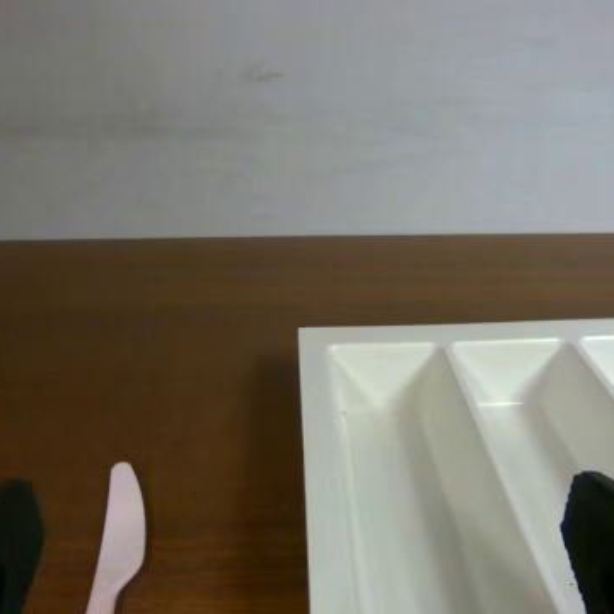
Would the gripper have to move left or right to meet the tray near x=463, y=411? Right
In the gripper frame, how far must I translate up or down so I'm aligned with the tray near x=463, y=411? 116 mm down
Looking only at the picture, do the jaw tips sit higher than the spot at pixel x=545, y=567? Yes
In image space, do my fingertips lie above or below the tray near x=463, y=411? Below
